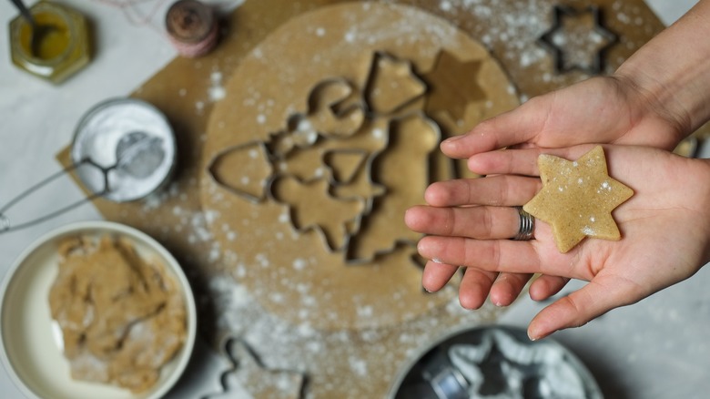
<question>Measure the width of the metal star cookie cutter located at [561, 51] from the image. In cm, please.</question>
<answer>Approx. 6.4 cm.</answer>
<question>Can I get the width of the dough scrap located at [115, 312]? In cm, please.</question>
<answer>Approx. 9.6 cm.</answer>
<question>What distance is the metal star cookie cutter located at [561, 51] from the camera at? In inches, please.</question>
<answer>Approx. 36.6 in.</answer>
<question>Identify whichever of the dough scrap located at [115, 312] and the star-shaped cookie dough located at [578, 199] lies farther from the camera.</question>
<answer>The dough scrap.</answer>
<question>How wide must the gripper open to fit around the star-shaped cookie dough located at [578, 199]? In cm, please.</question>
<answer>Approx. 6.2 cm.</answer>
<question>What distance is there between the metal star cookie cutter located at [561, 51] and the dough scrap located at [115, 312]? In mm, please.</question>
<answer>Approx. 419 mm.</answer>
